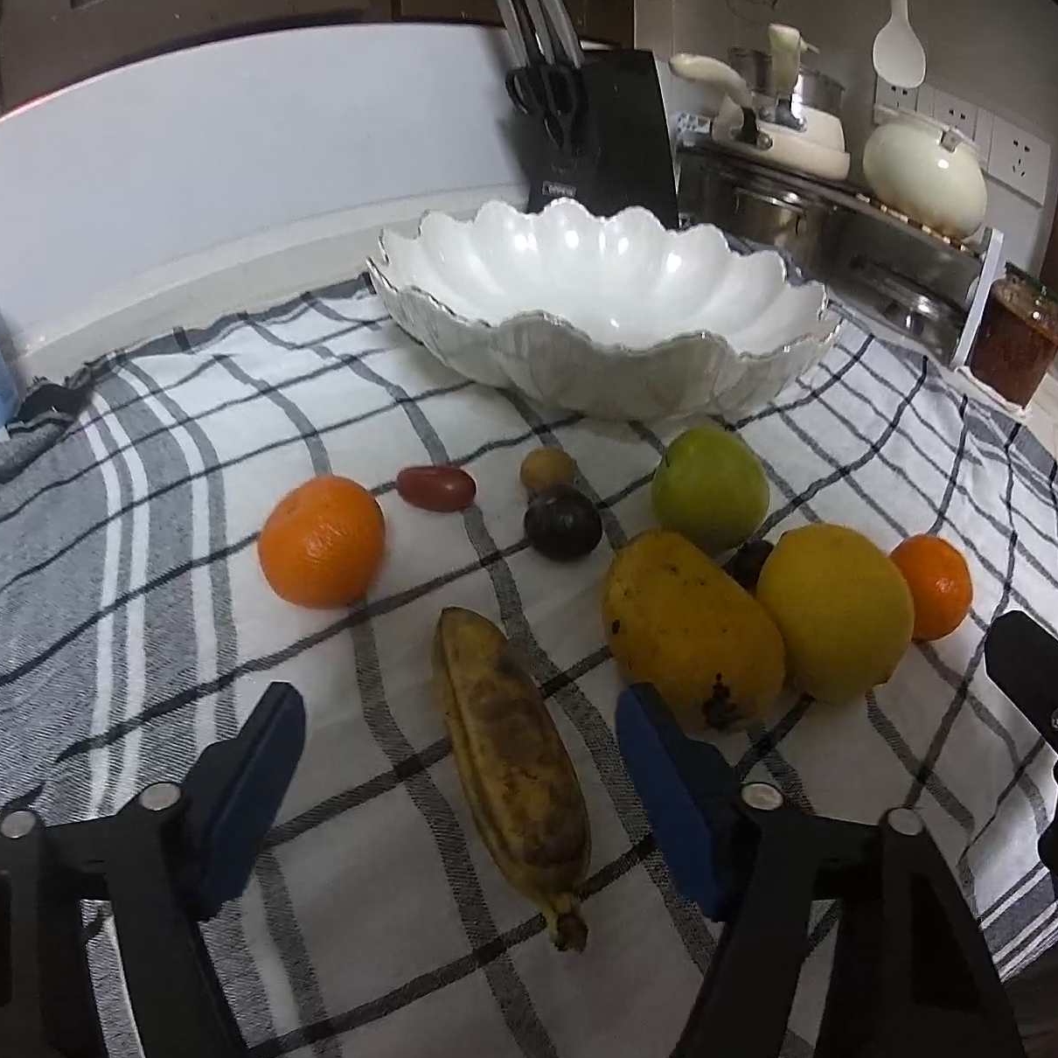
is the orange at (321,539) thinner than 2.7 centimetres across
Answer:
no
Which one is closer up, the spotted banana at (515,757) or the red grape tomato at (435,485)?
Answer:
spotted banana
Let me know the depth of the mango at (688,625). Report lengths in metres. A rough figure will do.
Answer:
0.14
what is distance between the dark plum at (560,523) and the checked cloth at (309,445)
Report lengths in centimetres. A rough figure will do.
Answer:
14
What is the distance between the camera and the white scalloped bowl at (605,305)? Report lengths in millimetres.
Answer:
360
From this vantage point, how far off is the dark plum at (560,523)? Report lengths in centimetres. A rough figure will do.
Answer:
19
